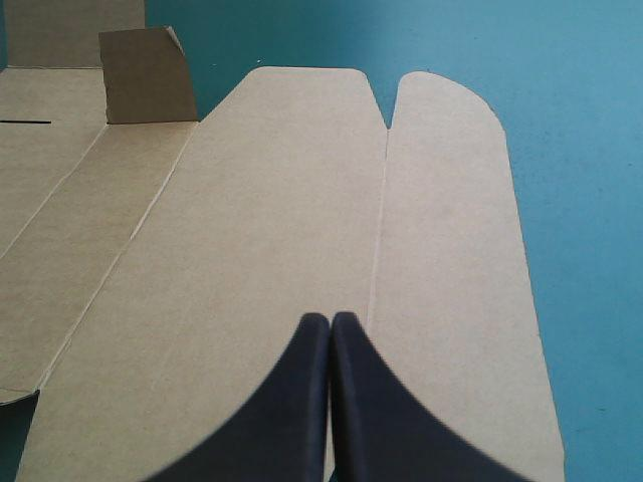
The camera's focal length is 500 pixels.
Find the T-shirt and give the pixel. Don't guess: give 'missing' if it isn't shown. missing
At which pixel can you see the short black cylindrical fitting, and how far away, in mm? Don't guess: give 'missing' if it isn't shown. missing
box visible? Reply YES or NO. YES
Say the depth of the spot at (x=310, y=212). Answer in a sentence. The spot at (x=310, y=212) lies at roughly 388 mm from the camera.
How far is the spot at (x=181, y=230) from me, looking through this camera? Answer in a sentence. From the viewpoint of this photo, the spot at (x=181, y=230) is 380 mm away.
